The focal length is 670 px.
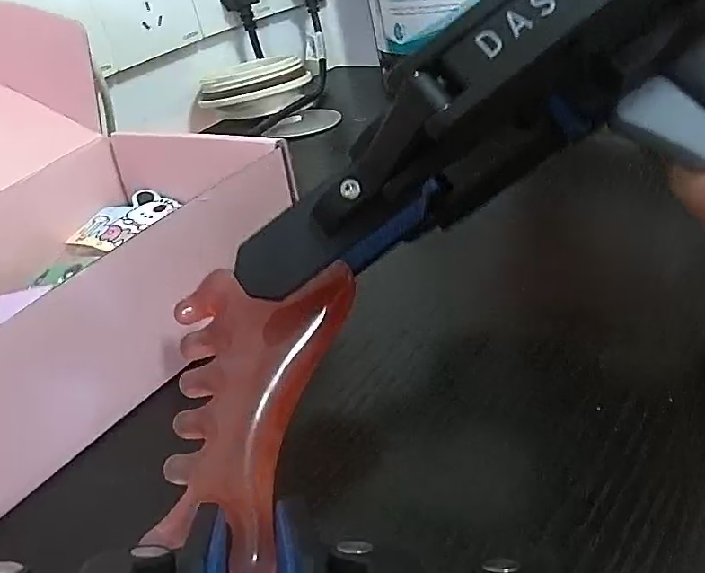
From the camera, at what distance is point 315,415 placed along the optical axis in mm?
203

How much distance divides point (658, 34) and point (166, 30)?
394 mm

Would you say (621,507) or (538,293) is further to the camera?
(538,293)

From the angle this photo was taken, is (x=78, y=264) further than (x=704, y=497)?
Yes

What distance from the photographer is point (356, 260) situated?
0.584 feet

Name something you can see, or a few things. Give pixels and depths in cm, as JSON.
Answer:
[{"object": "pink box", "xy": [90, 396], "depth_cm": 19.9}, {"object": "orange toothed comb", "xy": [251, 396], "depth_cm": 16.7}]

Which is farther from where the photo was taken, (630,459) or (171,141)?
(171,141)

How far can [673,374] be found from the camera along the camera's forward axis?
196mm

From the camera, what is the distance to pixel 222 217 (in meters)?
0.232

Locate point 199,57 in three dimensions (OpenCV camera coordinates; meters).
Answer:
(-0.114, -0.182, 0.498)

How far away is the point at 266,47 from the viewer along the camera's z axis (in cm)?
54.9

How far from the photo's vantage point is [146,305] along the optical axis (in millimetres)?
211

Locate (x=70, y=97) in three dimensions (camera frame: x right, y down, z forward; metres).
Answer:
(-0.139, -0.099, 0.310)

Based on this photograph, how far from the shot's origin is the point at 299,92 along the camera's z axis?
48.7 cm

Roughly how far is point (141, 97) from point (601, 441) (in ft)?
1.328

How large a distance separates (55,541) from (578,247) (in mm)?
224

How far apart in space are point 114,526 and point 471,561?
0.099 m

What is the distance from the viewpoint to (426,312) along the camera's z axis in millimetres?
244
